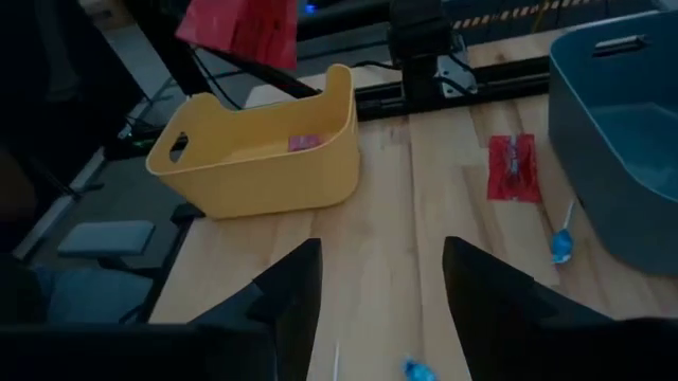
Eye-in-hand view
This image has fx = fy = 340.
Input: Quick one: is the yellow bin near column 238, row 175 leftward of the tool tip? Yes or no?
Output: yes
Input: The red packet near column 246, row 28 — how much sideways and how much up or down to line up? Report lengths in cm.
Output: left by 4.8, up by 6.9
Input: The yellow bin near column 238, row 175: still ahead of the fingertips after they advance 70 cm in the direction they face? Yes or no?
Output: no
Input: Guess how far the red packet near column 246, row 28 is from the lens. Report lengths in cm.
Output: 13.5
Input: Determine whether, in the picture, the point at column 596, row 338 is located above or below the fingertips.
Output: below
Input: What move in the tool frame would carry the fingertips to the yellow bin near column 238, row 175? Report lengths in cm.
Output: left by 13.4, down by 7.0, forward by 29.6
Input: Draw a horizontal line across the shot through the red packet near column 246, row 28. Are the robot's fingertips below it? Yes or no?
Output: yes
